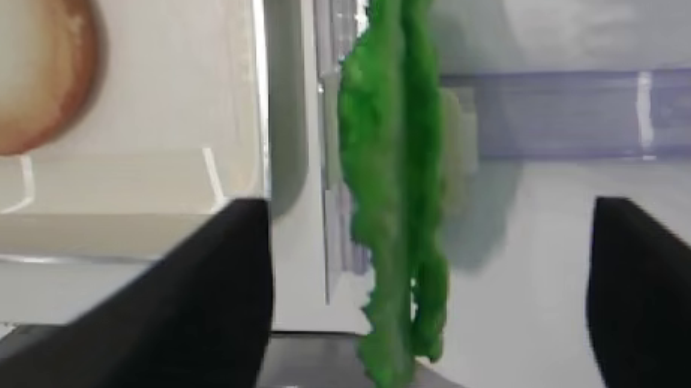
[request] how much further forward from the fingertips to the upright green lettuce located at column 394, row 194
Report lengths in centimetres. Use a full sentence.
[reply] Along the gripper's pointing direction, the upright green lettuce located at column 394, row 194 lies ahead of the fingertips by 3.7 centimetres.
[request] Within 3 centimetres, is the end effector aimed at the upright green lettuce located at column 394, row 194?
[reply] yes
